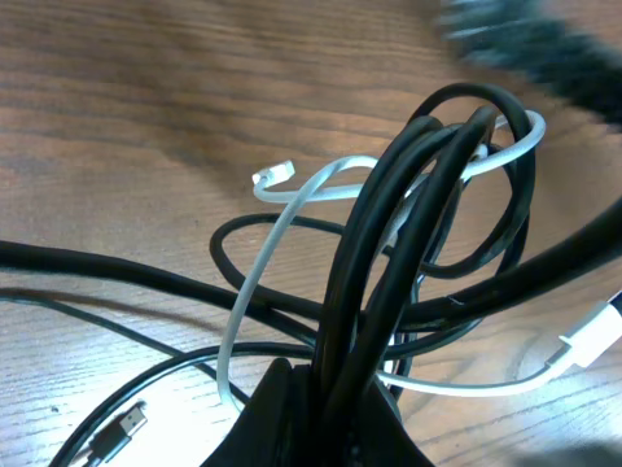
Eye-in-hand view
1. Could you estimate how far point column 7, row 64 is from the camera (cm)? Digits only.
22.9
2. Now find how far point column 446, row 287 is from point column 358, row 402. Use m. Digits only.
0.300
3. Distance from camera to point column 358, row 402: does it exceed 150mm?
No.
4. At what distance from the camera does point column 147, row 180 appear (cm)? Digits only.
25.8
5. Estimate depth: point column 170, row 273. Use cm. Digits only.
26.0
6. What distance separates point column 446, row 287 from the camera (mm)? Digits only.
352
